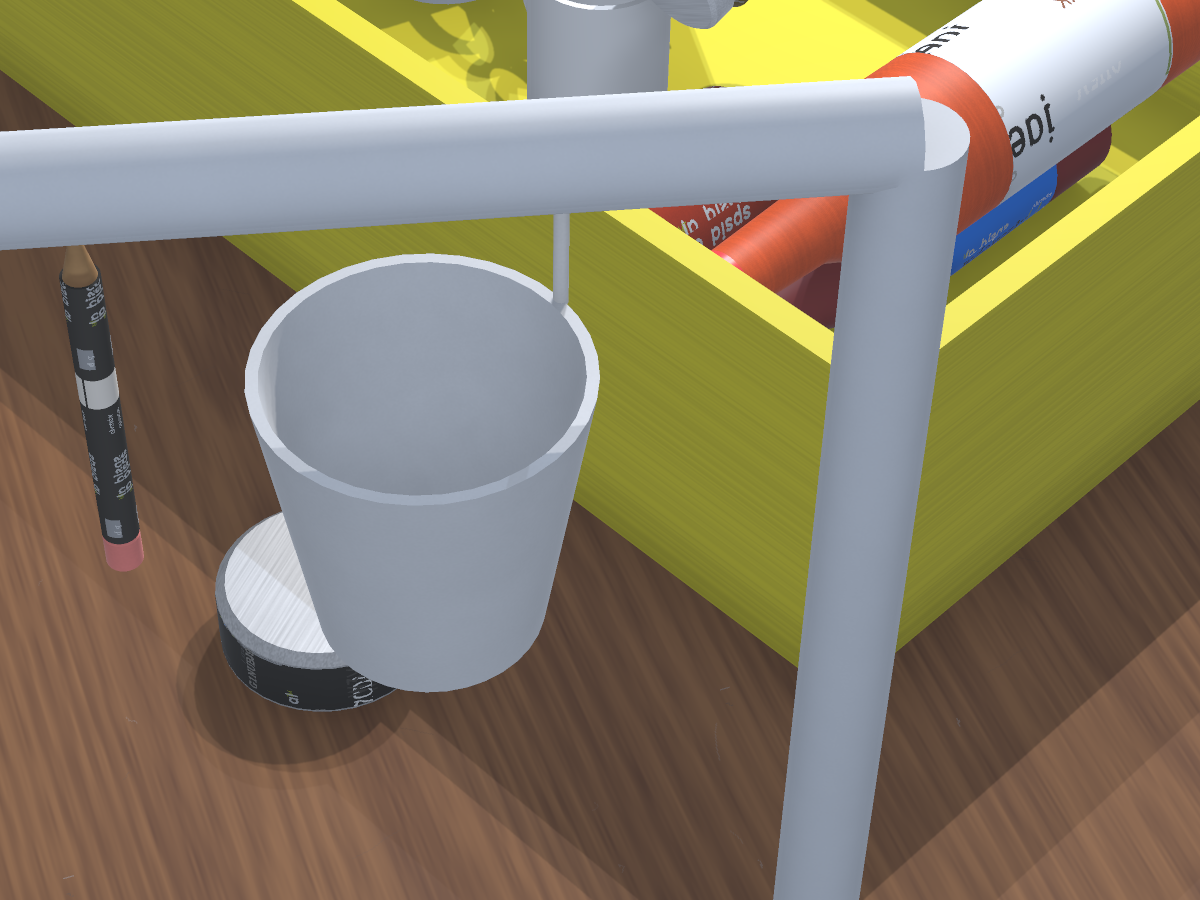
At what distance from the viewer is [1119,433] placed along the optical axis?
46.33 inches

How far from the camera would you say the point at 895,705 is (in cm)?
110.7

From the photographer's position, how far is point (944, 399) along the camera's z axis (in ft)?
3.373

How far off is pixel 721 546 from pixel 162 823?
24.2 cm

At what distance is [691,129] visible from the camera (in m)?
0.621

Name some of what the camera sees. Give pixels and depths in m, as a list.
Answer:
- pen (101,408): 0.664 m

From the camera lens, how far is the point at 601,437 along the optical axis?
3.727 ft

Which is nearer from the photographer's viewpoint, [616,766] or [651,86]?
[616,766]

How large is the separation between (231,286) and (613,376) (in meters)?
0.238

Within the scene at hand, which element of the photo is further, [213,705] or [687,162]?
[213,705]

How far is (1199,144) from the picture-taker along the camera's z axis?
1.081 metres

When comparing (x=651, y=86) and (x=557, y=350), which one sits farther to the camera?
(x=651, y=86)

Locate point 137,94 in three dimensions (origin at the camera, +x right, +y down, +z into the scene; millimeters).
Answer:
(-209, -161, 1275)

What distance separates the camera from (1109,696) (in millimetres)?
1112

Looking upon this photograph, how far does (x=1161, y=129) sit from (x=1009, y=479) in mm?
302

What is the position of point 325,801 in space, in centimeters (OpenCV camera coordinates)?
(-10.4, 13.3, 107.1)

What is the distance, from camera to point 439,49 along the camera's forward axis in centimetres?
137.8

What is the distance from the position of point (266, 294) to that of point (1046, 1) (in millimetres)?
365
